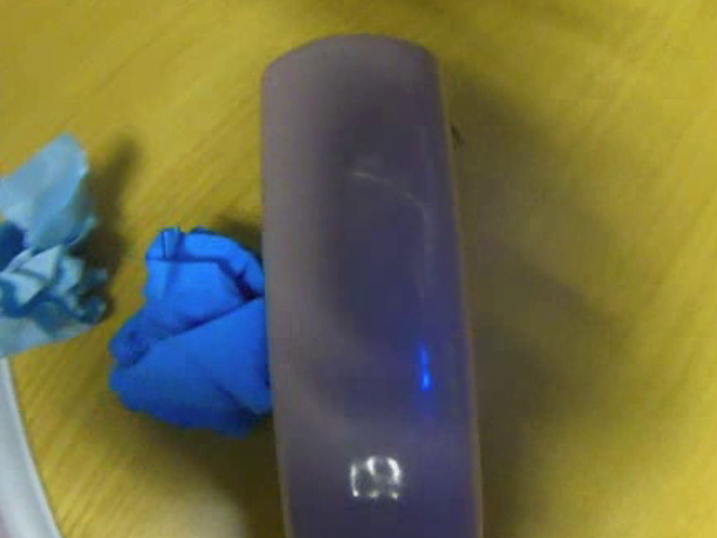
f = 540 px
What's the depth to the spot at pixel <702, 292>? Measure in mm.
150 millimeters
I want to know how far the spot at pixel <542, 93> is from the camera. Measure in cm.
16.7 centimeters
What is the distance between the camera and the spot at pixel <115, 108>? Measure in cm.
17.0 centimeters
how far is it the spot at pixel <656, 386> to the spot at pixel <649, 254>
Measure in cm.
4.8 centimeters
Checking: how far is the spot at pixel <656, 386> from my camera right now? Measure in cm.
14.4 centimeters
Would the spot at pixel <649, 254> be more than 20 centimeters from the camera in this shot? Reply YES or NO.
NO
